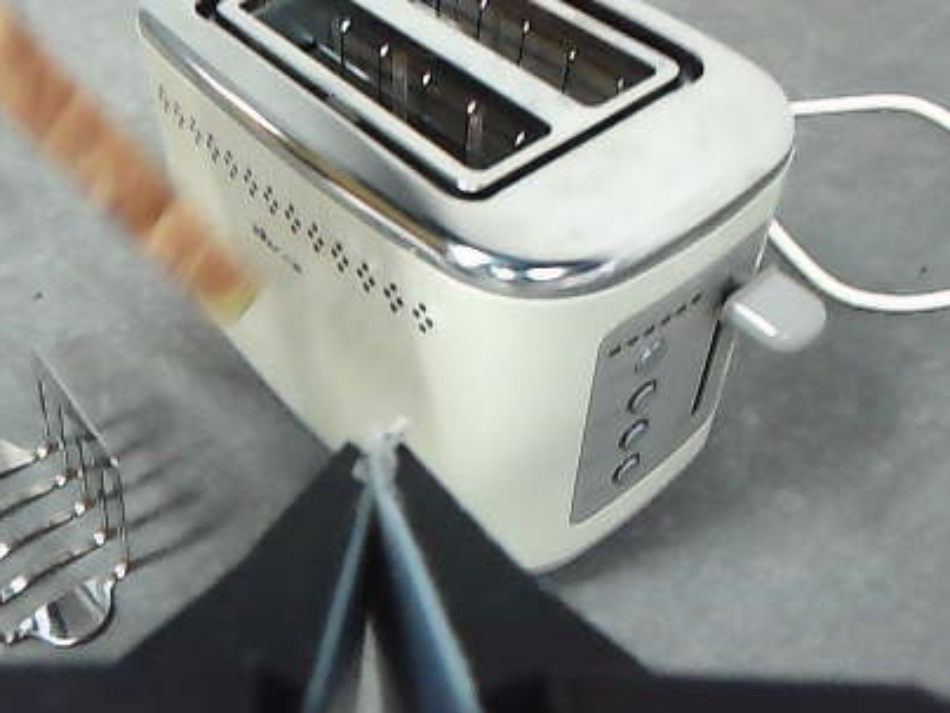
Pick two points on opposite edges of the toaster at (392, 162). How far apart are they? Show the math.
True size ≈ 26.2 cm
Edge pixels: (141, 8), (726, 368)
Apparent size = √((726 − 141)² + (368 − 8)²) = 687 px
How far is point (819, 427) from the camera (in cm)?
48.0
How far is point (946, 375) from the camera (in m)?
0.500
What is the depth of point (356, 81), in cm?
42.1
